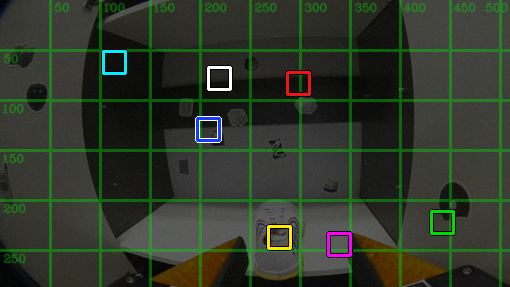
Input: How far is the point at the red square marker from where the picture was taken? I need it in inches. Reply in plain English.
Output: In this image, the depth of the point at the red square marker is roughly 19.4 inches.
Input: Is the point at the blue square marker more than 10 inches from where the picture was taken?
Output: yep
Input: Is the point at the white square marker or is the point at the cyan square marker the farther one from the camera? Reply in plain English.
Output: Ranking the point at the white square marker and the point at the cyan square marker by depth, the farther comes out as the point at the white square marker.
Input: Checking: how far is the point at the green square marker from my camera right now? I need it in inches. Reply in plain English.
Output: The depth of the point at the green square marker is 5.6 inches.
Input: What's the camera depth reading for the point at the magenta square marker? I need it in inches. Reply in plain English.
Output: The point at the magenta square marker appears at a camera distance of 12.9 inches.
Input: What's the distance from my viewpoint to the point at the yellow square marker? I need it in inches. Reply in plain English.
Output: The estimated depth of the point at the yellow square marker from the camera is 11.7 inches.
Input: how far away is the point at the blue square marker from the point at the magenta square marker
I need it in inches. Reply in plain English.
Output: The direct distance between the point at the magenta square marker and the point at the blue square marker works out to 16.2 inches.
